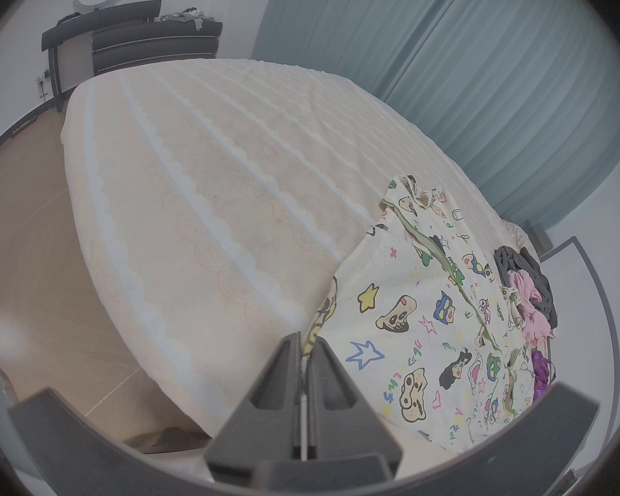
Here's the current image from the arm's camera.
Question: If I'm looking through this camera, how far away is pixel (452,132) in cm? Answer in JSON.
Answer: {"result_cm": 101.4}

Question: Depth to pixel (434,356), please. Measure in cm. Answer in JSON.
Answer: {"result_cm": 13.7}

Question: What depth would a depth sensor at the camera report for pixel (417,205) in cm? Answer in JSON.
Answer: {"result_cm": 29.5}

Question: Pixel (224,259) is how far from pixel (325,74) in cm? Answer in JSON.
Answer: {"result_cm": 119.7}

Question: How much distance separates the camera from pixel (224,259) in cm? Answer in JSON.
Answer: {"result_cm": 12.7}

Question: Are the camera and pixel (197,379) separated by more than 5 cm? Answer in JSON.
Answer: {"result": true}

